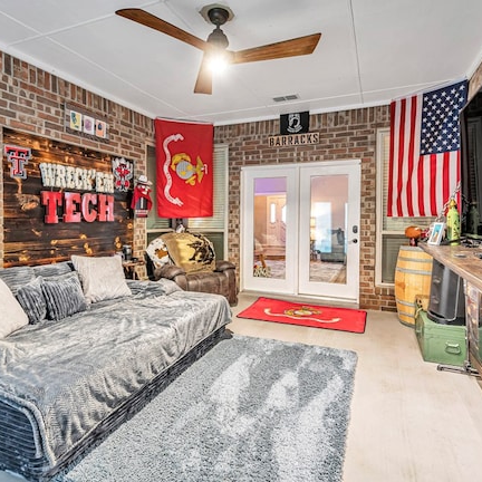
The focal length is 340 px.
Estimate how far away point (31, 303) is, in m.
2.537
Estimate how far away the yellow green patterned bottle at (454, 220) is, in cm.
292.2
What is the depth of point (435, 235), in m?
2.888
